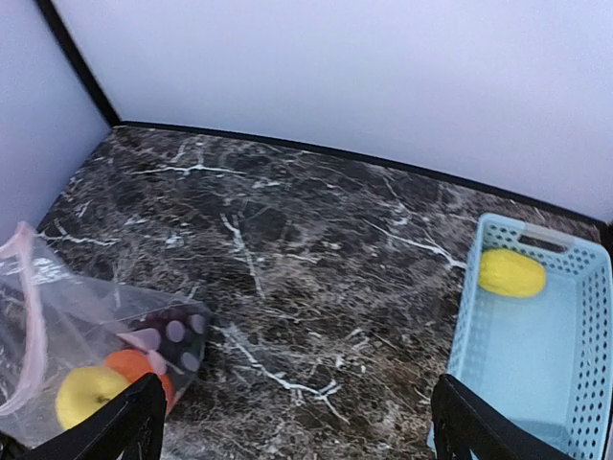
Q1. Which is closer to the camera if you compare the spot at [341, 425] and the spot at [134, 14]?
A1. The spot at [341, 425].

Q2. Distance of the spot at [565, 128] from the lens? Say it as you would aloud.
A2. Three hundred fifty-one millimetres.

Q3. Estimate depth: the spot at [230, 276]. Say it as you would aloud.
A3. Four hundred sixty-four millimetres.

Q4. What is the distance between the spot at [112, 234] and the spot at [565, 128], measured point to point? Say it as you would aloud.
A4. Seven hundred seventy-four millimetres.

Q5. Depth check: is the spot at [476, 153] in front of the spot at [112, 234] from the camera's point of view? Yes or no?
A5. Yes.

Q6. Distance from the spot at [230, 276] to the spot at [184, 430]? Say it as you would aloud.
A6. Two hundred twenty-seven millimetres.

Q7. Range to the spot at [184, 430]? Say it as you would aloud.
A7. Three hundred fifty-one millimetres.

